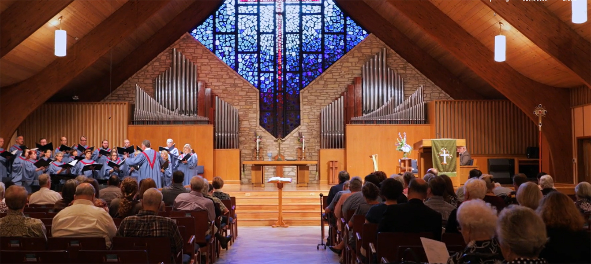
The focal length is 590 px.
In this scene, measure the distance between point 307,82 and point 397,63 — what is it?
8.53 ft

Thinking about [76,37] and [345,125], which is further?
[345,125]

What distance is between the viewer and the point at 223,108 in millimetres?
15961

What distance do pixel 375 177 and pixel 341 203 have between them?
19.2 inches

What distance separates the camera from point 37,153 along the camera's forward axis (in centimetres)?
1211

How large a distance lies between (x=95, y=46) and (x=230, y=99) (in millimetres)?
4518

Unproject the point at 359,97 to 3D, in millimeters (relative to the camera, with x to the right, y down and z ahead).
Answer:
(1731, -940, 15992)

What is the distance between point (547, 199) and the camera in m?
3.46

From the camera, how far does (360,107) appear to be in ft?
52.3

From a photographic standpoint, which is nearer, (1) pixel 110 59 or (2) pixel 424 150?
(2) pixel 424 150

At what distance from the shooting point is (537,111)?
1291 centimetres

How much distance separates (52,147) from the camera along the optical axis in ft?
39.4

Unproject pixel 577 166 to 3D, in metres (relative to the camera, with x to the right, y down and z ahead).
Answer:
(6.29, 0.76, 13.12)

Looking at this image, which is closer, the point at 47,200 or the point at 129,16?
the point at 47,200

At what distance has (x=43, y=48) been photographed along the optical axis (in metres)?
12.3

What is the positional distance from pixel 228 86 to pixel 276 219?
6203 millimetres

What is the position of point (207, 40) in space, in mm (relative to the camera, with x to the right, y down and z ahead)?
(-2516, -2616, 16750)

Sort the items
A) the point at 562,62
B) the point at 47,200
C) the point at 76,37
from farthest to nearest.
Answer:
1. the point at 76,37
2. the point at 562,62
3. the point at 47,200

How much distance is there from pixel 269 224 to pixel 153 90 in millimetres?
6710

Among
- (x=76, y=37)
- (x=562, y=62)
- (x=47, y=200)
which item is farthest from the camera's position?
(x=76, y=37)

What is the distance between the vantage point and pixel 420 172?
12.3 meters

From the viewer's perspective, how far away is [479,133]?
1552 cm

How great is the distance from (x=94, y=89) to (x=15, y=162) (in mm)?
5045
